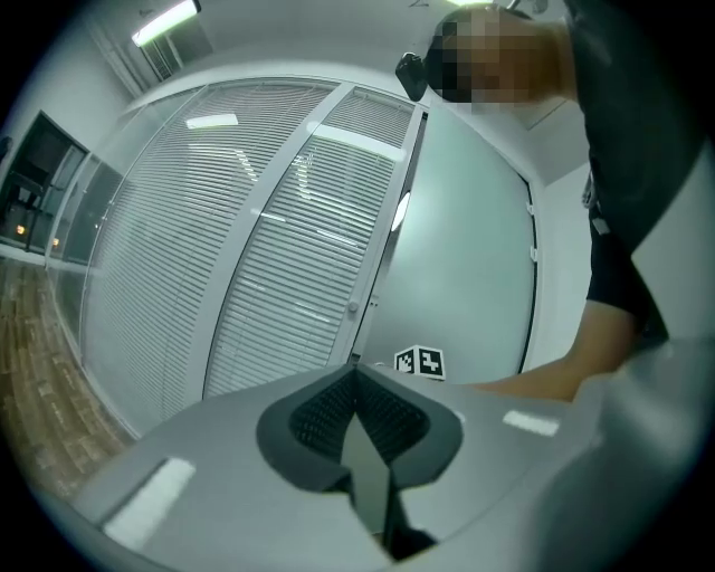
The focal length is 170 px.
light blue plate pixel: No light blue plate in this image.
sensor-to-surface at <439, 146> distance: 62.8 centimetres.
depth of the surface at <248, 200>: 50.2 centimetres.
